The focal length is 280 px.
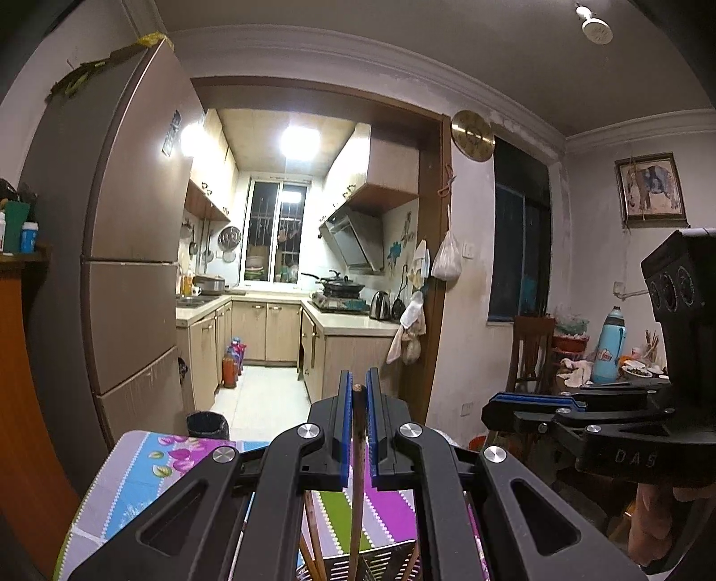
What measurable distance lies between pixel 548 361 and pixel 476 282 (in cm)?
87.9

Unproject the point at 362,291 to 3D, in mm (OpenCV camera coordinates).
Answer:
(48, -107, 2329)

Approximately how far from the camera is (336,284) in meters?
2.175

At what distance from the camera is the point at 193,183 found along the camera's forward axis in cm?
147.5

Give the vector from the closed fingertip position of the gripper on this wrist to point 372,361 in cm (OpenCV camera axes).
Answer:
(9.2, 31.4, 152.0)

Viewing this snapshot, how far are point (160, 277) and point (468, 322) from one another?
4.997 feet

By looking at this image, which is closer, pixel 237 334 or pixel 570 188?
pixel 570 188

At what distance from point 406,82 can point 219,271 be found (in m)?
2.787

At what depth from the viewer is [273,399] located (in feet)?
7.164

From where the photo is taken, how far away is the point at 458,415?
157.1 centimetres

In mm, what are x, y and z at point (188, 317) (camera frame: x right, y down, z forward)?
(-988, 75, 1405)

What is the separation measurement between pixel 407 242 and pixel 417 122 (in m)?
0.808

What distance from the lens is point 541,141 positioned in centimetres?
158.0

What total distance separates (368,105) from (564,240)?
1820 mm

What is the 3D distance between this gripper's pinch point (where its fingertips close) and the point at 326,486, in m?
0.068

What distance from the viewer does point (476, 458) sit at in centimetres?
6.7

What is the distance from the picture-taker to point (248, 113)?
166.6 centimetres

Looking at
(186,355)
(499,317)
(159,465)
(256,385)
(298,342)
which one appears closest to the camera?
(159,465)

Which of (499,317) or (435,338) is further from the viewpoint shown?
(499,317)

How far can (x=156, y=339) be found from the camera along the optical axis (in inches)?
31.09

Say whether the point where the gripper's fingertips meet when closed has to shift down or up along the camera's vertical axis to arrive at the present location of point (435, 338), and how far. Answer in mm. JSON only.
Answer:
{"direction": "down", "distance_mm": 150}

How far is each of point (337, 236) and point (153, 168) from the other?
2.115m

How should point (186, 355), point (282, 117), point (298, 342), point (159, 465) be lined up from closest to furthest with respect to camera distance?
point (159, 465) → point (186, 355) → point (282, 117) → point (298, 342)

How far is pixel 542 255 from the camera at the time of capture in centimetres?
181.3

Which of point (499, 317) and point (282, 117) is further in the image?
point (282, 117)

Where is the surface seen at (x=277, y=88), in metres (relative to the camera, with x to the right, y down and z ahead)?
(-0.413, -1.121, 1.059)

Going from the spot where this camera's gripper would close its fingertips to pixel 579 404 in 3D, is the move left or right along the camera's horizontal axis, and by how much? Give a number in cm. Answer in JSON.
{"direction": "right", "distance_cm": 12.2}
